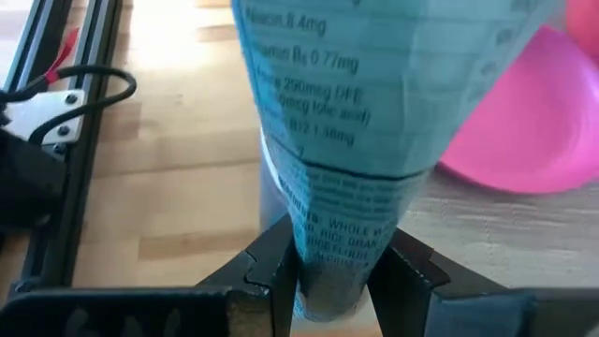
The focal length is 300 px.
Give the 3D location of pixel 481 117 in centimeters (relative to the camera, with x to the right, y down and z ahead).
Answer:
(16.1, -4.8, 27.0)

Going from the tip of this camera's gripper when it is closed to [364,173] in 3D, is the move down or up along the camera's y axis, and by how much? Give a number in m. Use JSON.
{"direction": "up", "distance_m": 0.019}

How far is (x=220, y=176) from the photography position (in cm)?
25.4

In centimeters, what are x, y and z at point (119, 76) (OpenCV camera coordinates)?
(-16.5, -8.6, 27.0)

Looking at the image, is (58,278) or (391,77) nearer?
(391,77)

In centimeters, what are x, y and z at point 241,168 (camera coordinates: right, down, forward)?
(-5.2, -0.2, 25.7)

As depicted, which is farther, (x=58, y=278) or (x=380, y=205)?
(x=58, y=278)

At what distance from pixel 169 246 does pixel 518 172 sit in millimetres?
287

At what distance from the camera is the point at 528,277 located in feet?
0.73

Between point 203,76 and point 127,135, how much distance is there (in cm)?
8.9

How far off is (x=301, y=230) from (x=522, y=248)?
0.24m

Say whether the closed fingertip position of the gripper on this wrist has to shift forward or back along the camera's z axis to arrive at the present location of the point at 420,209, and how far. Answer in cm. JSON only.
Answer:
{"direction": "forward", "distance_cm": 13.1}

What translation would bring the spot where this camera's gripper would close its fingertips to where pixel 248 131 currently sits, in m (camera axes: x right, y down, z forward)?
(-0.058, -0.055, 0.161)

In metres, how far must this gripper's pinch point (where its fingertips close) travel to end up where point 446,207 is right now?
0.17

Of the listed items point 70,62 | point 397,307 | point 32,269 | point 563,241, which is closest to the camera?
point 397,307

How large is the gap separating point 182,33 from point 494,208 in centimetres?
33.8

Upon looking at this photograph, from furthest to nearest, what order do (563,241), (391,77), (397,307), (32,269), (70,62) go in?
1. (70,62)
2. (563,241)
3. (32,269)
4. (397,307)
5. (391,77)

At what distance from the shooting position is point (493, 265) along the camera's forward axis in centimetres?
22.6

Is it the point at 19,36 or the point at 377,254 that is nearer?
the point at 377,254

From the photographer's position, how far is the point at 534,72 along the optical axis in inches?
10.79

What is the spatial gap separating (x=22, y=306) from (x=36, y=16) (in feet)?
1.30

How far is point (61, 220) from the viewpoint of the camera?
8.58 inches

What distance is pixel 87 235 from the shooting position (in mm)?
233

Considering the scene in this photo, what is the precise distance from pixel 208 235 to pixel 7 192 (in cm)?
12.3

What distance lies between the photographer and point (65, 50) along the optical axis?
29.9 cm

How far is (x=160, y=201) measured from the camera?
24.5 centimetres

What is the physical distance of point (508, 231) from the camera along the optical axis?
9.30 inches
